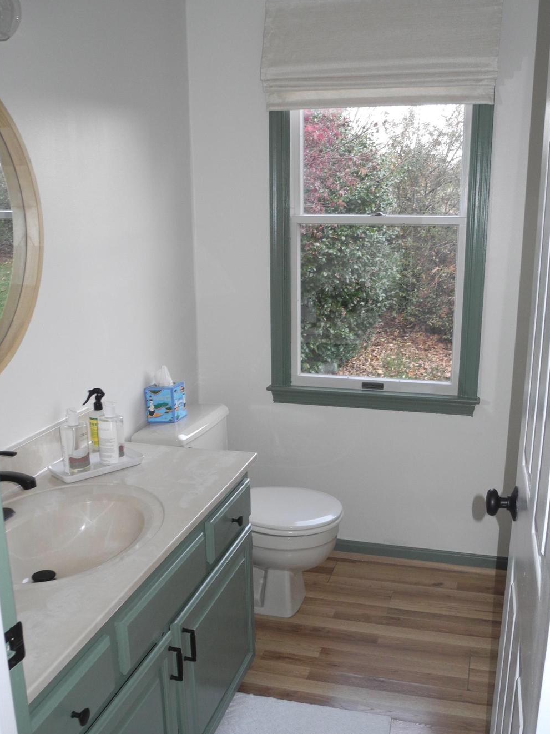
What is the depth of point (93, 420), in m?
2.063
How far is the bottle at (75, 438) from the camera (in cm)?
191.3
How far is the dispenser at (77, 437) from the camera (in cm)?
191.3
